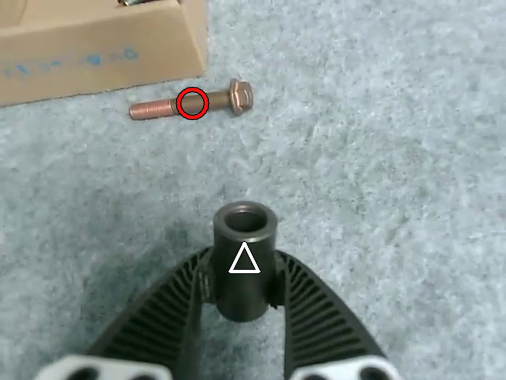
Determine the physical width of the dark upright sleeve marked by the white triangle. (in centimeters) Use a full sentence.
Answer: Measured across, the dark upright sleeve marked by the white triangle comes to 2.2cm.
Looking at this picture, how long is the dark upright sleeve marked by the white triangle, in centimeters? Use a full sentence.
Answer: From one end to the other, the dark upright sleeve marked by the white triangle is roughly 4.1cm.
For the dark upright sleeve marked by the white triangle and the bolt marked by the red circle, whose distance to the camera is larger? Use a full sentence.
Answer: Between the bolt marked by the red circle and the dark upright sleeve marked by the white triangle, the one that lies farther from the camera is the bolt.
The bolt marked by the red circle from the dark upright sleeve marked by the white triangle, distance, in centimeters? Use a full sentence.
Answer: The segment joining the bolt marked by the red circle and the dark upright sleeve marked by the white triangle has a length of 13.0cm.
